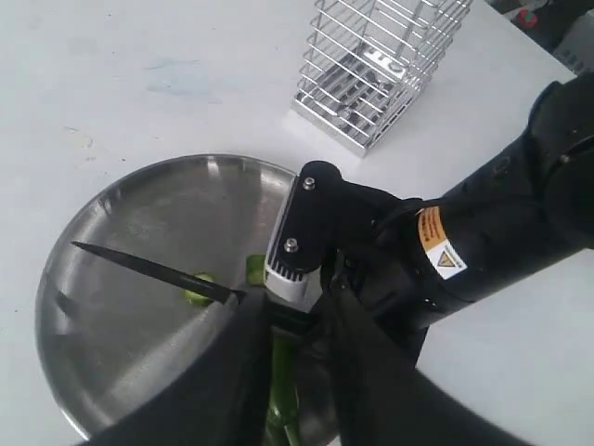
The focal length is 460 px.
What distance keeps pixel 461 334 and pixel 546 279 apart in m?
0.119

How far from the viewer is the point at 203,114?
48.4 centimetres

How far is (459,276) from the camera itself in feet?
0.623

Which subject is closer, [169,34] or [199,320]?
[199,320]

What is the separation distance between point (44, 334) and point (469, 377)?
31.8 centimetres

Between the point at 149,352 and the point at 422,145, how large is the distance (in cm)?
35.9

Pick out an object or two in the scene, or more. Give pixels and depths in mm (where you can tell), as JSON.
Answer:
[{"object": "steel plate", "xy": [131, 214], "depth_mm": 389}, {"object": "wire holder", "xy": [371, 65]}, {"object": "vegetable", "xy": [283, 391], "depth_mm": 321}, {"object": "knife", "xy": [149, 269]}]

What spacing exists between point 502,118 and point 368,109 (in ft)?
0.603

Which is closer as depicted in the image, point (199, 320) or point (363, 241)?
point (363, 241)

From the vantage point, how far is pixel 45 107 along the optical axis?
0.448m

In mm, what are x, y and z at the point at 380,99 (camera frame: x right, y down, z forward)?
(100, -122, 545)

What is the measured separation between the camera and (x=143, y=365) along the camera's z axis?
1.064 feet

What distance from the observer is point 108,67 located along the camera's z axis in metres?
0.498

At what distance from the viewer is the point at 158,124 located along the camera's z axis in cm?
46.3

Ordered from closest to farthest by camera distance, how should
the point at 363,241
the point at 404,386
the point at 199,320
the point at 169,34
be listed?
1. the point at 404,386
2. the point at 363,241
3. the point at 199,320
4. the point at 169,34

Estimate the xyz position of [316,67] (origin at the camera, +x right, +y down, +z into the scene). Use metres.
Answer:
(0.023, -0.151, 0.512)

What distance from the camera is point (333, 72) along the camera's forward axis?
555 mm

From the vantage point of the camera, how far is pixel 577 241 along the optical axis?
0.522 feet
